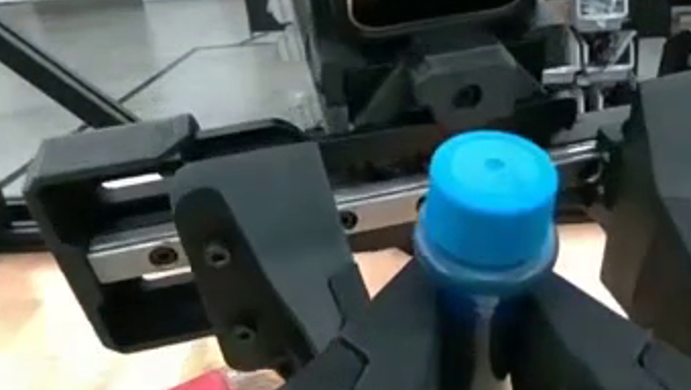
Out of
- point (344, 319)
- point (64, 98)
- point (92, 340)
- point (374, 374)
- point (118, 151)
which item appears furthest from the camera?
point (64, 98)

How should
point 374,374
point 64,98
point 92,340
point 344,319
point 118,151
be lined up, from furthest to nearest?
point 64,98
point 92,340
point 118,151
point 344,319
point 374,374

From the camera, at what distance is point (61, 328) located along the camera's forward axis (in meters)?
0.463

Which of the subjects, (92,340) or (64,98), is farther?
(64,98)

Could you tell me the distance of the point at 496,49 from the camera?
152mm

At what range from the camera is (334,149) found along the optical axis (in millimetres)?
152

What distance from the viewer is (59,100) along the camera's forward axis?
1.660 feet

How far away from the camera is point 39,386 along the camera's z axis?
41.0 centimetres

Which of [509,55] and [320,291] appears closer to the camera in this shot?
[320,291]

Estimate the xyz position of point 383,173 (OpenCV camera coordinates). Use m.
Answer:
(0.009, -0.005, 0.158)

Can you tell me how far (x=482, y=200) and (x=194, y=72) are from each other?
3.919 metres

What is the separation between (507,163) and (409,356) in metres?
0.028

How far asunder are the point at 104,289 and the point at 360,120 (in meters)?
0.071

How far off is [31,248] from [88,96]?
15.0cm

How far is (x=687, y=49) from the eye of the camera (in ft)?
0.484

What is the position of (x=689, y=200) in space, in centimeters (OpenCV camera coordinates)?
(6.8, 0.1, 12.3)

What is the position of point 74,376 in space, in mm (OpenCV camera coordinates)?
(-161, 109, 414)

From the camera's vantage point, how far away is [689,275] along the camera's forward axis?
0.383ft

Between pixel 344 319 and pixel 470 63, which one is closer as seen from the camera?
pixel 344 319

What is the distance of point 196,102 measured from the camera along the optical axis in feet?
10.885

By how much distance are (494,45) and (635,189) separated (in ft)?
0.153

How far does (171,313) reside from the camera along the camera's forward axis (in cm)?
16.7

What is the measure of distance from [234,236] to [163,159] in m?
0.023
